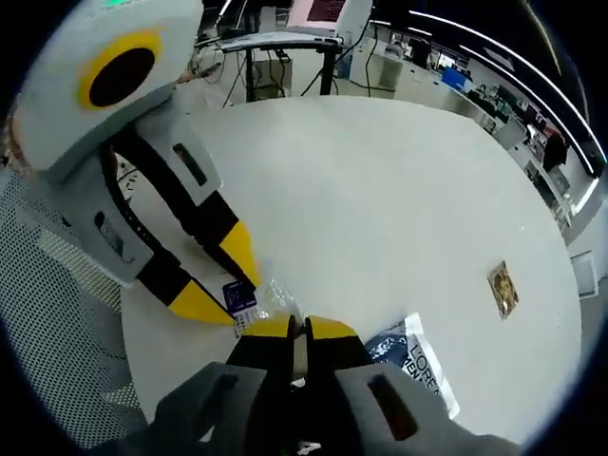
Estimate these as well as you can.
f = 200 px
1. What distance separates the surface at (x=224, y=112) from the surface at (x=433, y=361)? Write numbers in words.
Forty-four centimetres
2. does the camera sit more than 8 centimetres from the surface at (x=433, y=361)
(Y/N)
Y
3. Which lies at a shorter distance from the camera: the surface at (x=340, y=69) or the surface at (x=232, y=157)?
The surface at (x=232, y=157)
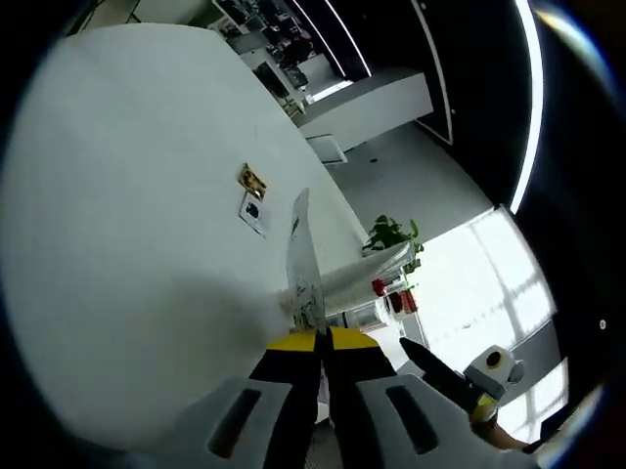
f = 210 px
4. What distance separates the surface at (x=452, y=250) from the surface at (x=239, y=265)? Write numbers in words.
Two hundred seventy-five centimetres
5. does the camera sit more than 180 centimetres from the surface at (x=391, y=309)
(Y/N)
N
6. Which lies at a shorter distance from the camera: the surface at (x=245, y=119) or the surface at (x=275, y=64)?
The surface at (x=245, y=119)
